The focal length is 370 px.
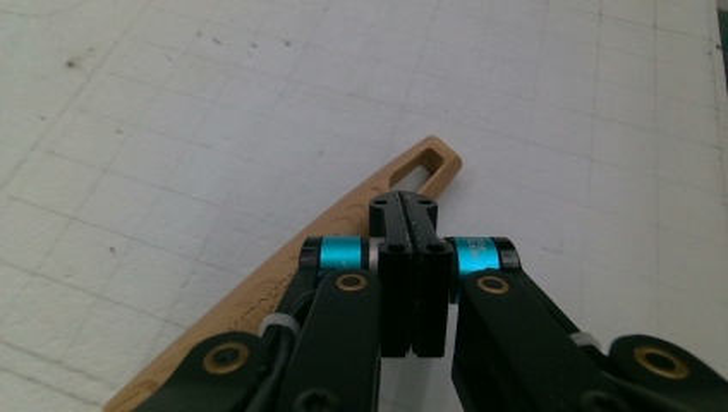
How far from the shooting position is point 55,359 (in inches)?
4.29

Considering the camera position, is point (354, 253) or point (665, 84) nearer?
point (354, 253)

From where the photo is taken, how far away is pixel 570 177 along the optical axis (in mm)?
135

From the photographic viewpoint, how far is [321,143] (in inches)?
5.52

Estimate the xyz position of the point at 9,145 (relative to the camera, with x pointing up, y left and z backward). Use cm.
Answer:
(2.3, 13.3, -13.9)

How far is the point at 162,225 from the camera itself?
12.6 cm

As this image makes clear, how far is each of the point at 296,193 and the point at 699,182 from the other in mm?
147

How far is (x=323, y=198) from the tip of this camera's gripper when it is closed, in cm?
3.1

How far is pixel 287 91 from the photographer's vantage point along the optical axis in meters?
0.150

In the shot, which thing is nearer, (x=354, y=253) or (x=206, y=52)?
(x=354, y=253)

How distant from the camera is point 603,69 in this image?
0.157 metres

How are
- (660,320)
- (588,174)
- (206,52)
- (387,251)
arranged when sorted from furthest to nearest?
(206,52) > (588,174) > (660,320) > (387,251)

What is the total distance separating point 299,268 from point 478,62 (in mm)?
125

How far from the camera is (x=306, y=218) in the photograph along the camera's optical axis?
0.128m

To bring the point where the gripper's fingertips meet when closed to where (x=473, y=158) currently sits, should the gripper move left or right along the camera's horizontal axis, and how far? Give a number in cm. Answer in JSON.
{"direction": "right", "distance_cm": 3.1}

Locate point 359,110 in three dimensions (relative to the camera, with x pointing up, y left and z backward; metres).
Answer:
(0.037, 0.002, -0.146)

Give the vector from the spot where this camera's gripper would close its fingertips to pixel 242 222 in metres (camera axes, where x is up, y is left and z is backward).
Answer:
(0.002, 0.051, -0.014)

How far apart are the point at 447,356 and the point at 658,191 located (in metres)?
0.100

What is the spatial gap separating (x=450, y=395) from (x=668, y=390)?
0.068m

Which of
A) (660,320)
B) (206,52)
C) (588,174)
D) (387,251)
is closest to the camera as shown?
(387,251)

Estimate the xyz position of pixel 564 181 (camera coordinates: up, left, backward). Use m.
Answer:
(0.009, -0.073, -0.135)

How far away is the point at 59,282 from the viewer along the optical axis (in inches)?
4.66

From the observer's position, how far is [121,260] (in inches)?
4.78

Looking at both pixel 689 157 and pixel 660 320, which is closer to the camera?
pixel 660 320

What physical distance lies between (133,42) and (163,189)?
77 mm

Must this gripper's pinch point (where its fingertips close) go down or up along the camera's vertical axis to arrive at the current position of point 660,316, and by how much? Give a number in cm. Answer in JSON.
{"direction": "down", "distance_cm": 2.7}

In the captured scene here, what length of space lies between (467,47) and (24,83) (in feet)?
0.603
